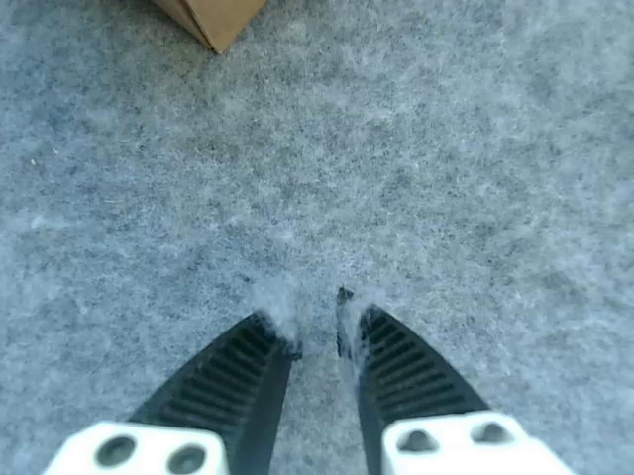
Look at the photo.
The distance between the lens and the spot at pixel (548,258) is 12.8 cm.
Measured from the camera, the spot at pixel (188,189) is 13.8 cm away.
The spot at pixel (95,101) has a depth from the camera of 14.3 cm.
The spot at pixel (95,101) and the spot at pixel (548,258) are 14.6 cm apart.
